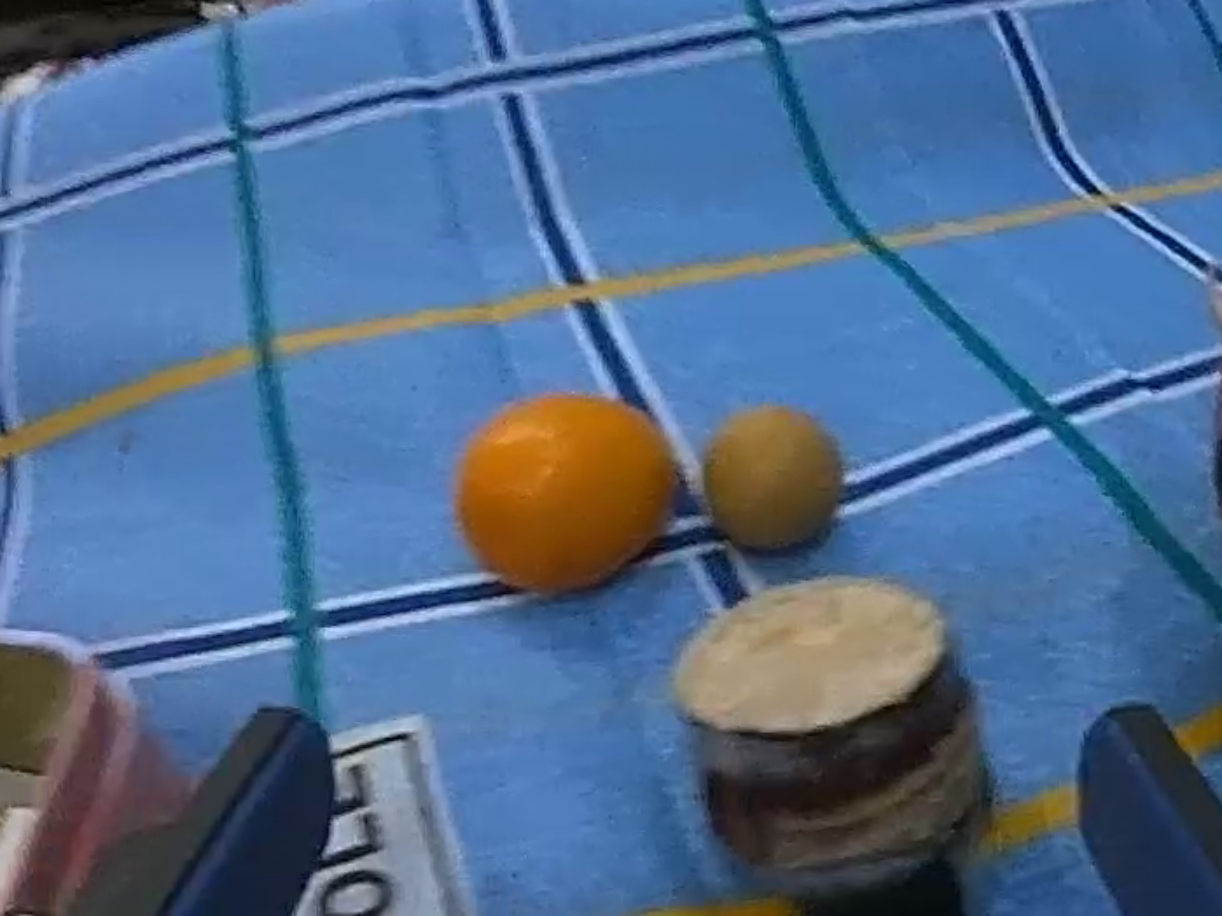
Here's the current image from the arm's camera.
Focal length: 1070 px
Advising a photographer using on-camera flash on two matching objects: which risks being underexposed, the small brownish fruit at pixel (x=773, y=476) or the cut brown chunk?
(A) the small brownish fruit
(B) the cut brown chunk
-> A
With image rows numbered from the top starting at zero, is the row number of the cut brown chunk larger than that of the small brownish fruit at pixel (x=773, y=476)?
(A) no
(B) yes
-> B
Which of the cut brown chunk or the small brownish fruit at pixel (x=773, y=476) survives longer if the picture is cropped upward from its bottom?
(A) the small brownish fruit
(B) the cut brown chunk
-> A
